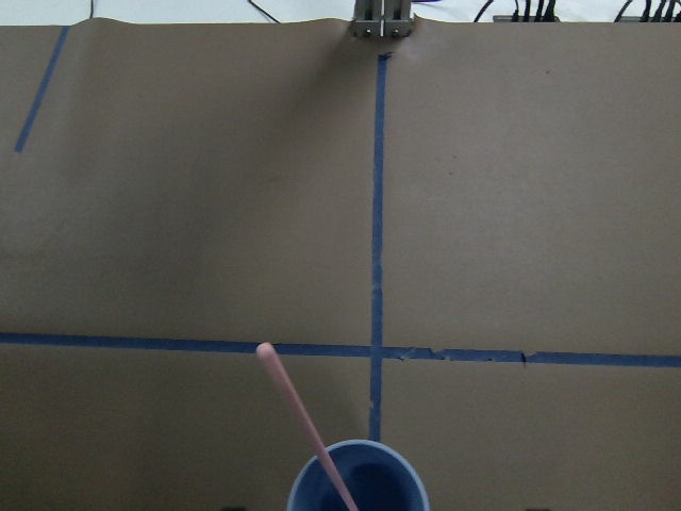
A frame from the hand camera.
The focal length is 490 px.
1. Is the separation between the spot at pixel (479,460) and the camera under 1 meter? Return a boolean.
True
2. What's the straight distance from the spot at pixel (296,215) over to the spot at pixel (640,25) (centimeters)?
Looks like 46.4 centimeters.
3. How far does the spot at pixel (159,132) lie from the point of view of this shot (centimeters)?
Looks like 54.5 centimeters.
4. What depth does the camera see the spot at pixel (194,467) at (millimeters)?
The spot at pixel (194,467) sits about 403 millimeters away.
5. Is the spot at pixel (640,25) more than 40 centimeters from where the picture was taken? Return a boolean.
True
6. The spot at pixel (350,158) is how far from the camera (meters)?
I'd estimate 0.518 meters.
